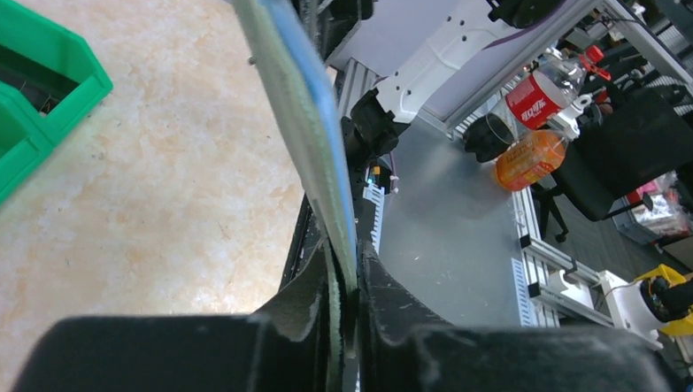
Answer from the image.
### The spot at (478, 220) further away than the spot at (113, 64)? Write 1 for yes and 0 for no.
1

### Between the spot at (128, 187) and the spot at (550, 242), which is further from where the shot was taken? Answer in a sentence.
The spot at (550, 242) is more distant.

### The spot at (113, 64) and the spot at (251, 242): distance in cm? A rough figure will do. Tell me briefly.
33 centimetres

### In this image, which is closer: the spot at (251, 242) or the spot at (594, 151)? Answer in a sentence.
That would be the spot at (251, 242).

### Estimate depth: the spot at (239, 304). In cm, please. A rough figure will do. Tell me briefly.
Depth: 47 centimetres.

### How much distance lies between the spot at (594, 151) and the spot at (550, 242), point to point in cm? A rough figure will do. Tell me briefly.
Just about 69 centimetres.

